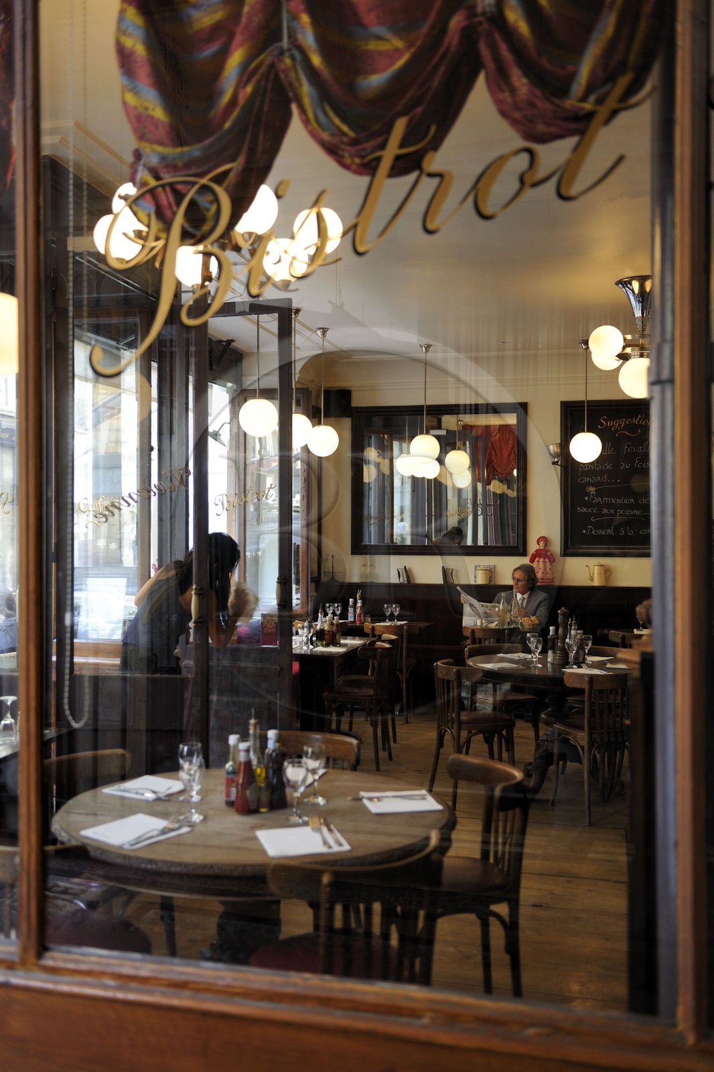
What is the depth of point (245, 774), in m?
2.816
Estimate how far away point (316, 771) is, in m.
2.865
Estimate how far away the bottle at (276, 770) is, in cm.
283.5
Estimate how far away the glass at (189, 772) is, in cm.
292.5
